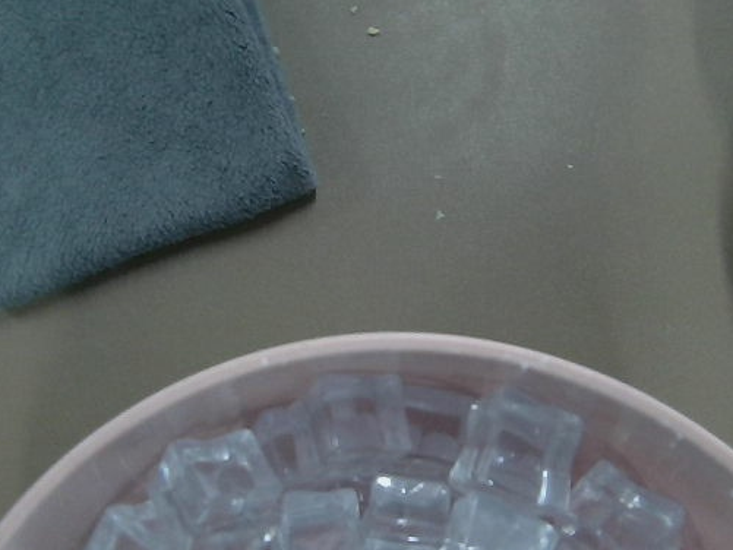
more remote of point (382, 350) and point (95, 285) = point (95, 285)
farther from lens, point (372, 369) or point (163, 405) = point (372, 369)
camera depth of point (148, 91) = 23.3 centimetres
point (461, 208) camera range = 23.4 centimetres
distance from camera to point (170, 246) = 23.7 centimetres
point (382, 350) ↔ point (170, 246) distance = 13.1 centimetres
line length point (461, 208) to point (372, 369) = 9.8 centimetres
